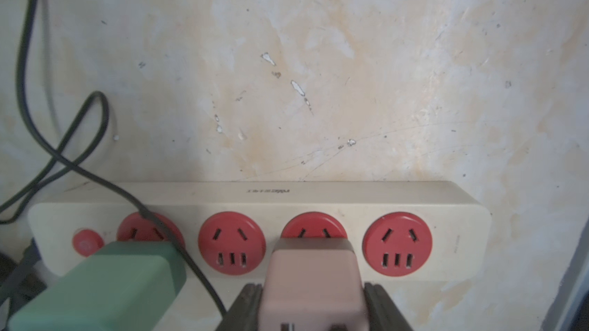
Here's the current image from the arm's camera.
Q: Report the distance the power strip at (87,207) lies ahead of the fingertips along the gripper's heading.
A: 3.0 centimetres.
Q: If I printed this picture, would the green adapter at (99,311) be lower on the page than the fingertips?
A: Yes.
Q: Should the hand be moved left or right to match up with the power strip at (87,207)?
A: Left.
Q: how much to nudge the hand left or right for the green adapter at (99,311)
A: 7.1 centimetres left.
